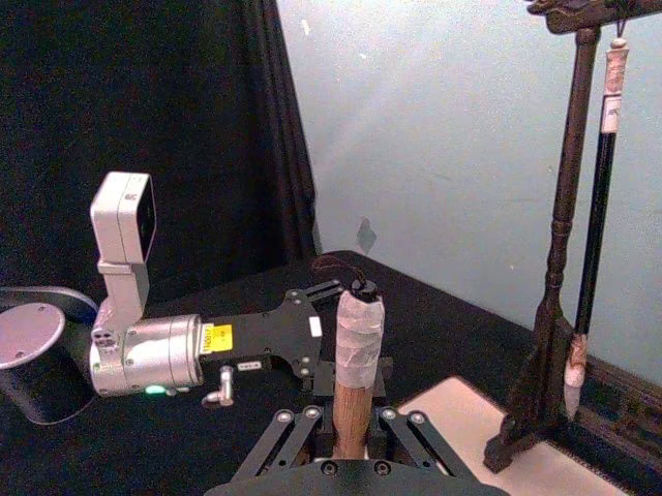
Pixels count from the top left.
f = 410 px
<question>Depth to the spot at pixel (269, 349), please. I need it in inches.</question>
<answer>roughly 12.5 inches</answer>
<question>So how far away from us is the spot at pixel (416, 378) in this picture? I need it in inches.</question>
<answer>roughly 18.2 inches</answer>
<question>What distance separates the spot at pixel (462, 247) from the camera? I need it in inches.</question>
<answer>roughly 23.4 inches</answer>
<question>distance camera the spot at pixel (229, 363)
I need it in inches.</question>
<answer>roughly 12.4 inches</answer>
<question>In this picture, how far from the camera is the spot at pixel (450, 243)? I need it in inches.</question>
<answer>roughly 24.2 inches</answer>
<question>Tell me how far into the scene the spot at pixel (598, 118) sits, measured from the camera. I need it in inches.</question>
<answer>roughly 15.3 inches</answer>
